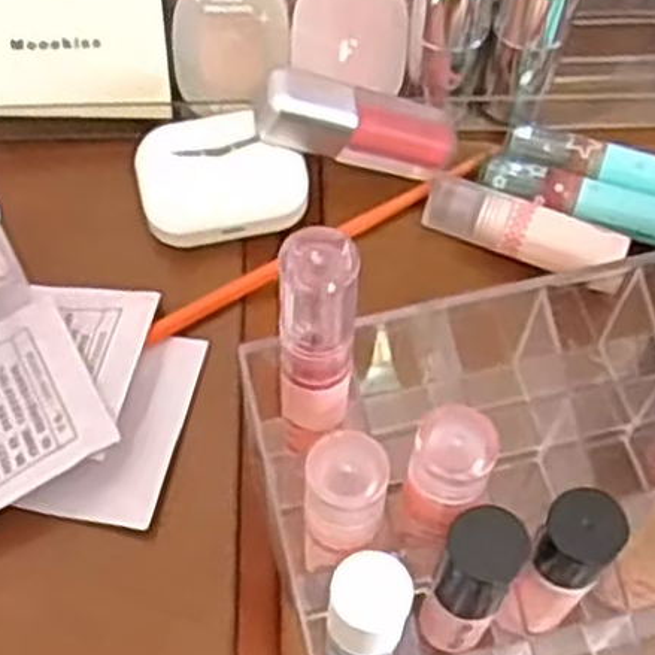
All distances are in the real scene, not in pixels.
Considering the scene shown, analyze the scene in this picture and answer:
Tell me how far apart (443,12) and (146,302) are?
138 millimetres

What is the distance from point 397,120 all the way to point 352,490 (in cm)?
17.5

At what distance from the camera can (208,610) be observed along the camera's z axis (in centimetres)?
31.8

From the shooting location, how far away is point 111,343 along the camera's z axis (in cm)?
34.7

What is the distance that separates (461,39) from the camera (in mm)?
368

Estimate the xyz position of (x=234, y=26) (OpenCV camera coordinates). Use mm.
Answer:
(-33, -106, 380)

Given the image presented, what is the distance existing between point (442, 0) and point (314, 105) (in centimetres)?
5.4

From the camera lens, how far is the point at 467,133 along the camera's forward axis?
40.4 cm

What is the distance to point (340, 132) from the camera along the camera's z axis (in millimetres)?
363

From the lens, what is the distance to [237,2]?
37.0 cm

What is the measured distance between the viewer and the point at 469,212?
0.369m

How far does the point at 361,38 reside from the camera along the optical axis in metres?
0.380

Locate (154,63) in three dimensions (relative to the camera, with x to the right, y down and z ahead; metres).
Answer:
(-0.062, -0.093, 0.379)

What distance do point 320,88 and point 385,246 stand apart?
2.43 inches

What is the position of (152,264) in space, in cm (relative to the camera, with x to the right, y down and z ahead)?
(-6.3, -2.2, 38.2)

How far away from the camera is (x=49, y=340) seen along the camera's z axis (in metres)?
0.349

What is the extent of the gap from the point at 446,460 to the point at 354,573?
0.035m

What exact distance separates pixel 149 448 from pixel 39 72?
0.144m
